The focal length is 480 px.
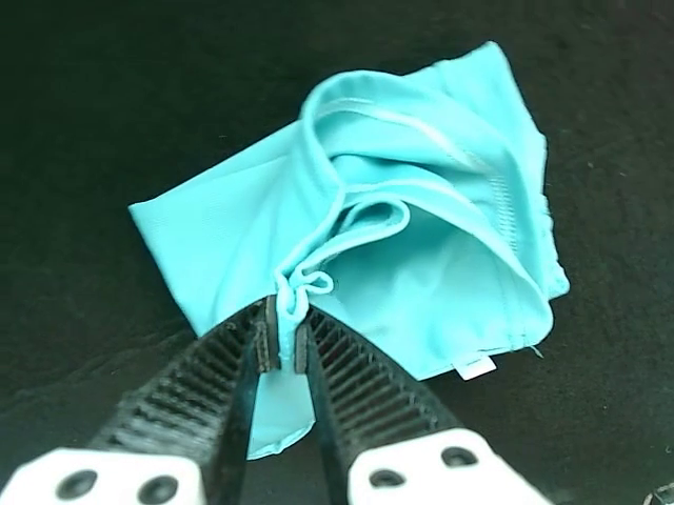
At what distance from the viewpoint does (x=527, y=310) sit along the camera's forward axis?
0.595ft

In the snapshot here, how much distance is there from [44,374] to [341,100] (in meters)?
0.19

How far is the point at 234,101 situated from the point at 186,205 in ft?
0.16

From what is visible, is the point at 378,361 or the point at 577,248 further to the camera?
the point at 577,248

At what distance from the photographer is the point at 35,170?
0.709 feet

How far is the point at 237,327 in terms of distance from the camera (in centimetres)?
12.1

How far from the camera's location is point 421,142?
0.582ft

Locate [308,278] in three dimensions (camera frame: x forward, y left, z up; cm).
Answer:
(14.6, 0.5, -1.0)

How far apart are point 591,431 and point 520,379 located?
0.151ft

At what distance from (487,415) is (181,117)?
19.7 cm

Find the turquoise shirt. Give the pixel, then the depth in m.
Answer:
(421, 241), 0.180 m

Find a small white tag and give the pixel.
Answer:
(478, 368)

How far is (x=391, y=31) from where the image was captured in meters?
0.20

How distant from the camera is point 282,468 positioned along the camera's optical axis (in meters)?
0.24

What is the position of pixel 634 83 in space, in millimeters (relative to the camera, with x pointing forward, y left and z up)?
(199, -128, 67)

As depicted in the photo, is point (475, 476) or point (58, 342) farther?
point (58, 342)

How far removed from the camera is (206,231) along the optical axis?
19.5cm

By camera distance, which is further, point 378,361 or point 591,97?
point 591,97

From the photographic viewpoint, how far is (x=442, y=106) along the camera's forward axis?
18.3 centimetres
